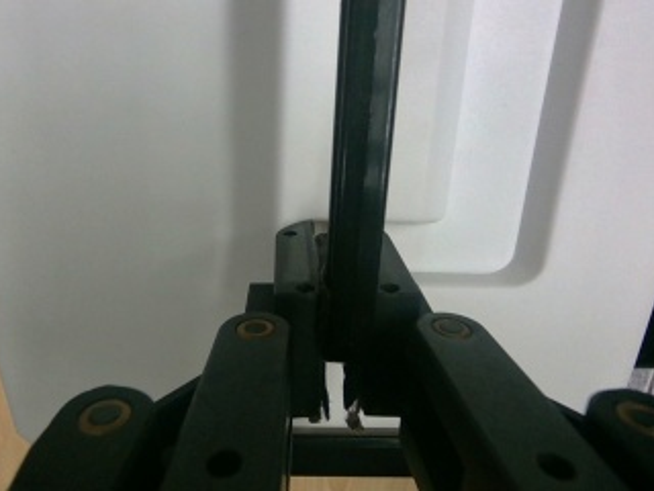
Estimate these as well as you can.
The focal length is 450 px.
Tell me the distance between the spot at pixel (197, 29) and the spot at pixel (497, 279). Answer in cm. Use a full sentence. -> The estimated distance from the spot at pixel (497, 279) to the spot at pixel (197, 29) is 15.0 cm.
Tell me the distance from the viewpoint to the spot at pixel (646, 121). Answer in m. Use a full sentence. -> The depth of the spot at pixel (646, 121) is 0.176 m.
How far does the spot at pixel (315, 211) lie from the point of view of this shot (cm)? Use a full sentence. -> In this image, the depth of the spot at pixel (315, 211) is roughly 17.0 cm.
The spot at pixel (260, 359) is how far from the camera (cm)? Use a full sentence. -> The z-distance from the camera to the spot at pixel (260, 359) is 6.7 cm.
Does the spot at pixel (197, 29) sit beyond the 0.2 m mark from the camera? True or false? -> false
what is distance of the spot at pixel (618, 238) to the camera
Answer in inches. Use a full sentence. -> Relative to the camera, the spot at pixel (618, 238) sits at a depth of 7.4 in.
